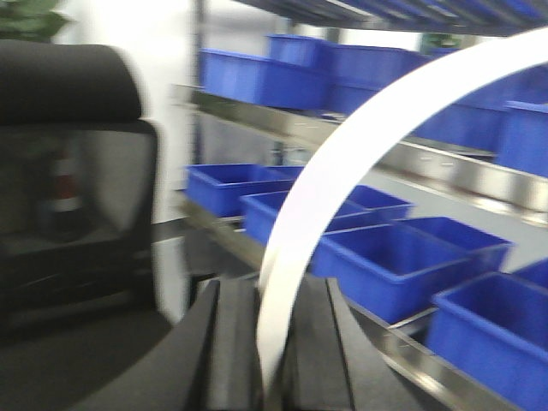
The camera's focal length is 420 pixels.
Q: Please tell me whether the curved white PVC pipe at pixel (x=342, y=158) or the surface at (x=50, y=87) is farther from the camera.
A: It would be the surface at (x=50, y=87).
